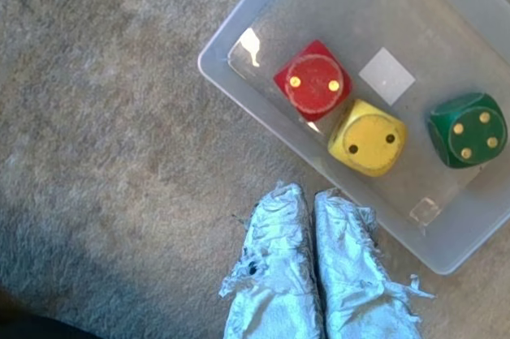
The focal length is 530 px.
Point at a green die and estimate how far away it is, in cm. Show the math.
Pixel: (465, 120)
Endpoints: (457, 97), (479, 164)
Span in pixels = √((479 - 457)² + (164 - 97)²) = 71 px
Actual span ≈ 5.6 cm
Distance from the camera = focal length × actual span / span in pixels = 530 × 5.6 / 71 = 41.8 cm
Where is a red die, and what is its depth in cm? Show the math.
Pixel: (313, 82)
Endpoints: (294, 57), (335, 107)
Span in pixels = √((335 - 294)² + (107 - 57)²) = 65 px
Actual span ≈ 4.9 cm
Distance from the camera = focal length × actual span / span in pixels = 530 × 4.9 / 65 = 40.0 cm
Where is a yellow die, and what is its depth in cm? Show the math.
Pixel: (368, 140)
Endpoints: (339, 123), (398, 157)
Span in pixels = √((398 - 339)² + (157 - 123)²) = 68 px
Actual span ≈ 5.3 cm
Distance from the camera = focal length × actual span / span in pixels = 530 × 5.3 / 68 = 41.3 cm
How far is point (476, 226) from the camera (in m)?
0.43
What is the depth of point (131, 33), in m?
0.44
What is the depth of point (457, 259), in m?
0.42
